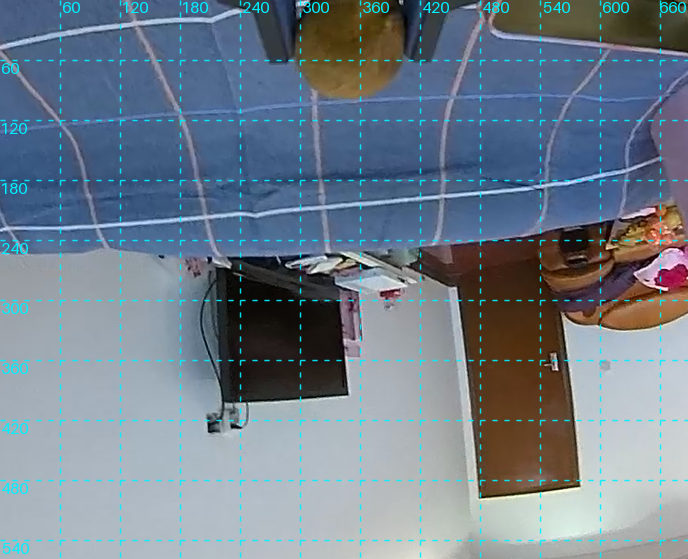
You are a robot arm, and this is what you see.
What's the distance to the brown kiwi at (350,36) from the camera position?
Approx. 0.3 ft
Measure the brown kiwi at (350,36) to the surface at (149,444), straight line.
Approx. 5.0 ft
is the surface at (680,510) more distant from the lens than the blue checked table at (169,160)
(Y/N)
Y
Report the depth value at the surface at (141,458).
Approx. 4.5 ft
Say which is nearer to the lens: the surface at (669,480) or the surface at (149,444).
The surface at (149,444)
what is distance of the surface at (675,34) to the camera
Approx. 0.6 ft
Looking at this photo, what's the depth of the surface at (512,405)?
Approx. 13.5 ft
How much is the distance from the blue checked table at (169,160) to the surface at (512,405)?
Approx. 13.9 ft
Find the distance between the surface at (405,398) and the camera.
Approx. 10.4 ft
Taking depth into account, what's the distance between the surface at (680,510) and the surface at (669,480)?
Approx. 1.1 ft
